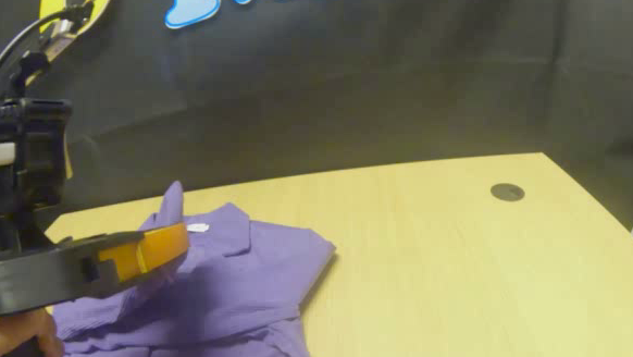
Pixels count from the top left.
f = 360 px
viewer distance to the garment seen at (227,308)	0.325 m.
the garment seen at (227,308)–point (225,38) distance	0.466 m.
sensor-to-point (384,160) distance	0.616 m.
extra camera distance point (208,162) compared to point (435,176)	0.107 m.
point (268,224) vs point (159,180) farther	Point (159,180).
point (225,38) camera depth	0.533 m.
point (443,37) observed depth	0.500 m.
